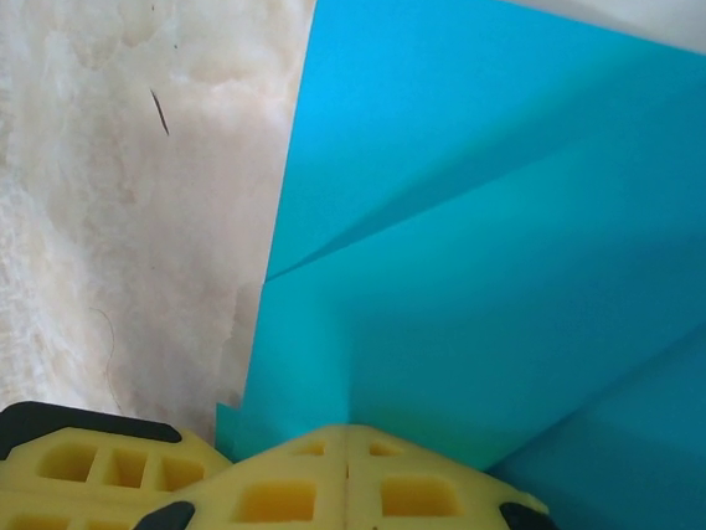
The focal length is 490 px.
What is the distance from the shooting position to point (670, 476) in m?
0.058

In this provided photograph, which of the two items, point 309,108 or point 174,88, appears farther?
point 174,88

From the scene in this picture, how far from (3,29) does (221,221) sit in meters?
0.171

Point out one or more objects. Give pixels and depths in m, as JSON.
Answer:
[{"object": "paper", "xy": [484, 247], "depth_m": 0.067}]

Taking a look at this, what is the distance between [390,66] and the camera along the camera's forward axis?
0.074 metres

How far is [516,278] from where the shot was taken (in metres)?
0.065

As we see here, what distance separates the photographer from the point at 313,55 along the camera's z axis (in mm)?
84

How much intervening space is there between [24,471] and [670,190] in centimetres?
12.2

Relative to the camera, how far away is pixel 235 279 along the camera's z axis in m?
0.114

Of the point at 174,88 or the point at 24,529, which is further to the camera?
the point at 174,88

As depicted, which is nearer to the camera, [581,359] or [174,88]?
[581,359]

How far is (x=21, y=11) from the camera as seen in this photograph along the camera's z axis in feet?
0.604

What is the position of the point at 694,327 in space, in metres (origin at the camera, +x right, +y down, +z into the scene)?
(0.038, 0.007, 0.054)

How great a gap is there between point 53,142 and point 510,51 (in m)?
0.181

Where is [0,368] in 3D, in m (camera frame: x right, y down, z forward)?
(-0.230, 0.067, 0.313)

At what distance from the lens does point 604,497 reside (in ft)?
0.208

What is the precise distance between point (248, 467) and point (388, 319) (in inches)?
1.23

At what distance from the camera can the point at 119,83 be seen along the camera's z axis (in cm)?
13.8
